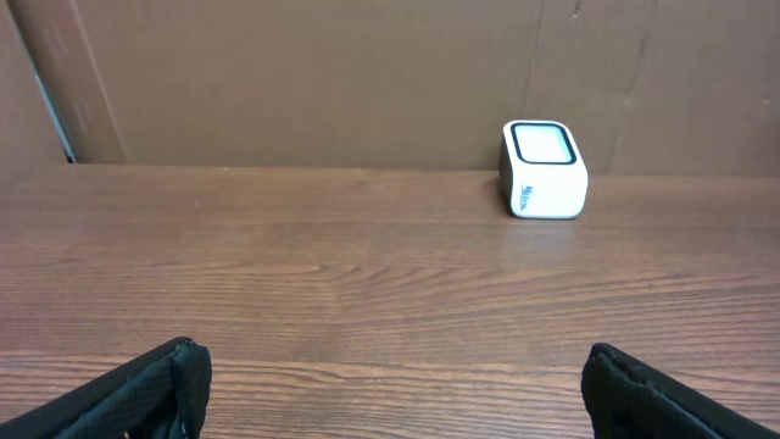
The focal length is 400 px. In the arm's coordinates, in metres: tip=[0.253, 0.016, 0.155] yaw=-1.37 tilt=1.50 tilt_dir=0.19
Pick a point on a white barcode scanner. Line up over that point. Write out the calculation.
White barcode scanner: at (542, 171)
Where the gripper would land: below the image
Gap right in the image ≈ 0.185 m
Gap up in the image ≈ 0.373 m
Image right, in the arm's axes = (cos(yaw), sin(yaw)) = (cos(-1.37), sin(-1.37)) = (0.199, -0.980)
Image up, in the arm's axes = (-sin(yaw), cos(yaw)) = (0.980, 0.199)
Move = gap right × image right + gap up × image up = 0.185 × (0.199, -0.980) + 0.373 × (0.980, 0.199) = (0.402, -0.107) m
Goal = tip + move = (0.253, 0.016) + (0.402, -0.107) = (0.655, -0.091) m
Length of the move = √(0.402² + (-0.107)²) = 0.416 m
Already lined up (within 0.02 m)? 0.416 ≥ 0.02, so no
